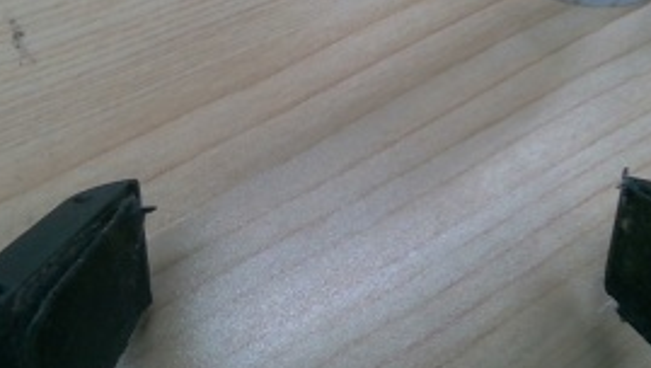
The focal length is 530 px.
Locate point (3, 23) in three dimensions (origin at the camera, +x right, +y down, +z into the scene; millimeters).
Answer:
(-79, -39, 126)

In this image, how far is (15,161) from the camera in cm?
11.1

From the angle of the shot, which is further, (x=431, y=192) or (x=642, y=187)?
(x=431, y=192)

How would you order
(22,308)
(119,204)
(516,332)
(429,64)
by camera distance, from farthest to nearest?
(429,64)
(516,332)
(119,204)
(22,308)

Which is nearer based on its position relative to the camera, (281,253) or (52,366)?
(52,366)

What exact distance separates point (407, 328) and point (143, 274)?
5.0 centimetres

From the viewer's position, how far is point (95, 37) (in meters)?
0.126

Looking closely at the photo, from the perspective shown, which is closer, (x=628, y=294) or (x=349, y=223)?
(x=628, y=294)

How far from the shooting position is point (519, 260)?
10.7 cm

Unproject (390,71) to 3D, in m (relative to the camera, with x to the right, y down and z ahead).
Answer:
(0.015, -0.027, 0.125)

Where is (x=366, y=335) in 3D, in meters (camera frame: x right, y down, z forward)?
(0.008, 0.029, 0.100)

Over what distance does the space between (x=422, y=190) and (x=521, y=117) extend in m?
0.031

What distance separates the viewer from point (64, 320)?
6.4cm

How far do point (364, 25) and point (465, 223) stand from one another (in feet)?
0.182

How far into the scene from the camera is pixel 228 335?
3.90 inches

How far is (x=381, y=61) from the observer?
0.126 m

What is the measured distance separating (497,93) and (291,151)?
5.1cm

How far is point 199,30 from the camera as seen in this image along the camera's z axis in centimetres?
12.8

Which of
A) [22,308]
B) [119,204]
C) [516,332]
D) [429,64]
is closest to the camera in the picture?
[22,308]

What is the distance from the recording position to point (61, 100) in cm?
11.8

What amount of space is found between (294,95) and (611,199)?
0.240 feet

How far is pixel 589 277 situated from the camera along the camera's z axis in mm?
106

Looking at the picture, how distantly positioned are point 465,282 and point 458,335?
11mm
